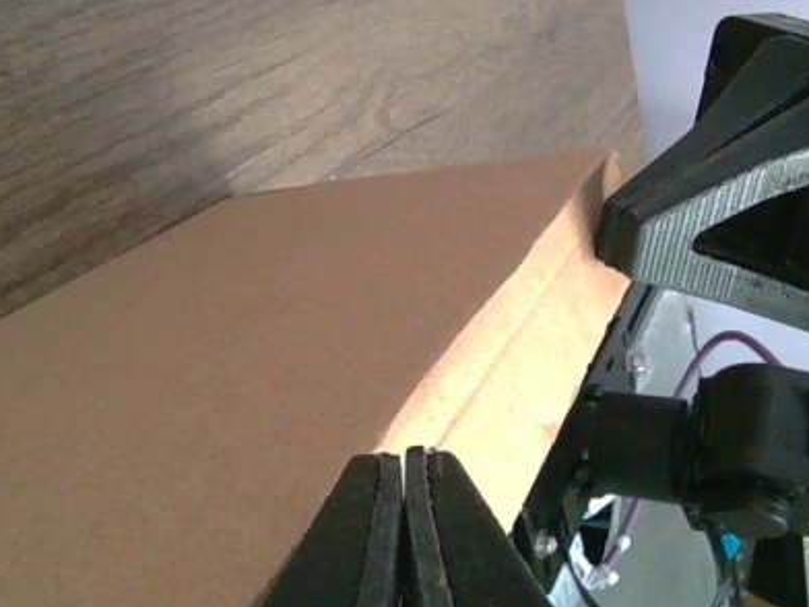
fingertip-to-cardboard at (67, 502) lateral offset: Left by 1.7 inches
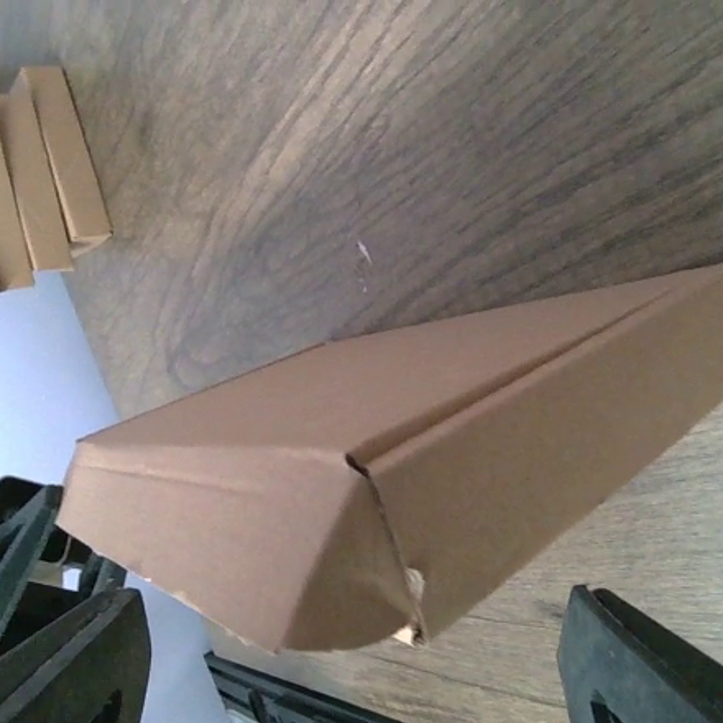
fingertip-to-cardboard at (339, 497) lateral offset: Left by 0.1 inches
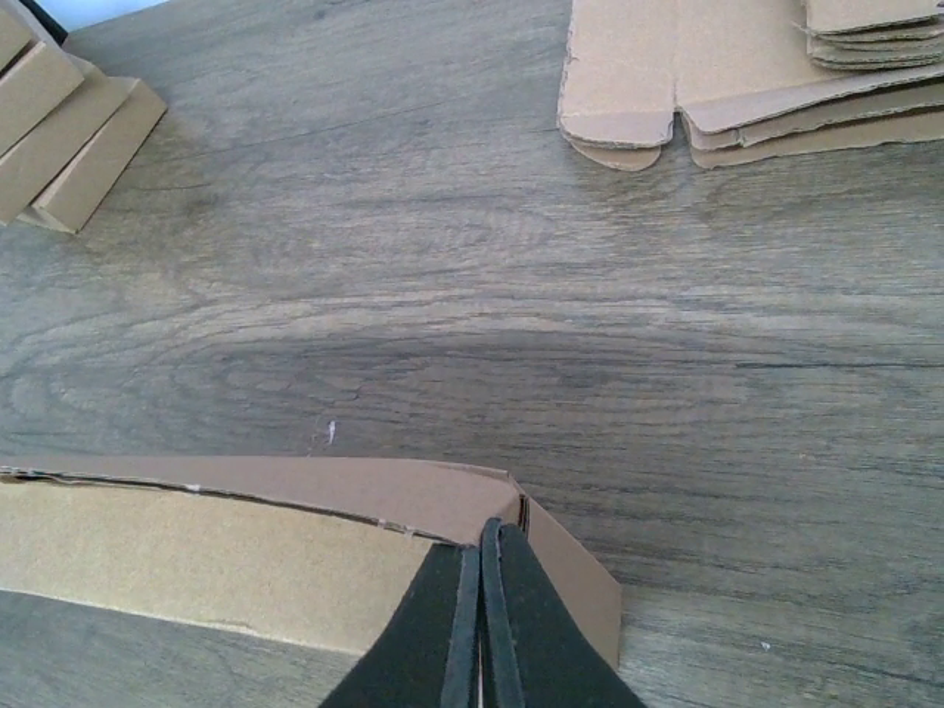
fingertip-to-box at (732, 67) lateral offset: Right by 5.0 inches
